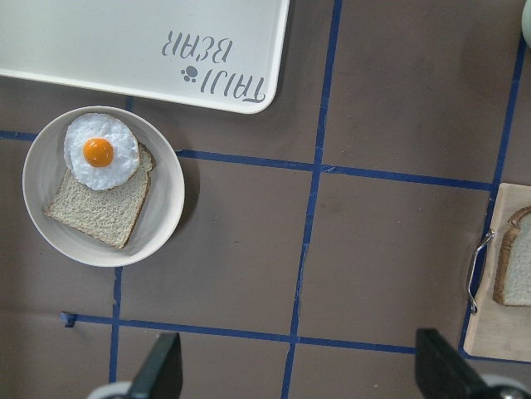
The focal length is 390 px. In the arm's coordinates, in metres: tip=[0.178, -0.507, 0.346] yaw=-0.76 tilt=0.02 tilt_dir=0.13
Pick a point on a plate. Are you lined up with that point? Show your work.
Plate: at (45, 168)
Spot straight below the gripper: (273, 219)
Error right in the image ≈ -0.287 m
Error up in the image ≈ 0.074 m
Image right, in the arm's axes = (cos(yaw), sin(yaw)) = (cos(-0.76), sin(-0.76)) = (0.725, -0.689)
Image up, in the arm's axes = (-sin(yaw), cos(yaw)) = (0.689, 0.725)
Move = error right · image right + error up · image up = -0.287 · (0.725, -0.689) + 0.074 · (0.689, 0.725) = (-0.157, 0.251) m
New position = tip + move = (0.178, -0.507) + (-0.157, 0.251) = (0.021, -0.256) m
Distance to move = √((-0.157)² + 0.251²) = 0.296 m
Lined up (within 0.02 m)? 0.296 ≥ 0.02, so no
